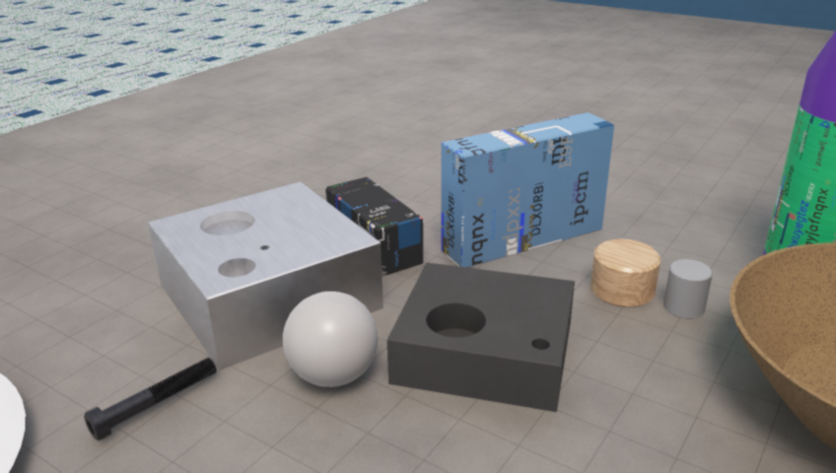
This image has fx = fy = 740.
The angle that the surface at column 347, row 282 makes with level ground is 90 degrees.
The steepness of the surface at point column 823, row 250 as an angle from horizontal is 63 degrees.
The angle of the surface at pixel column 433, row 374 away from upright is 0 degrees.
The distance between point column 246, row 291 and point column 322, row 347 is 0.05 m.
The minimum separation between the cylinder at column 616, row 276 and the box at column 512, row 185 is 0.04 m.
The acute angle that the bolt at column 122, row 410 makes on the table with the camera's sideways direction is 45 degrees.
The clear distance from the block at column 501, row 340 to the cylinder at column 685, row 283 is 0.05 m.
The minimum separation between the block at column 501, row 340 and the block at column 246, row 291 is 0.02 m.
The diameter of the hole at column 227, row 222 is 0.03 m.
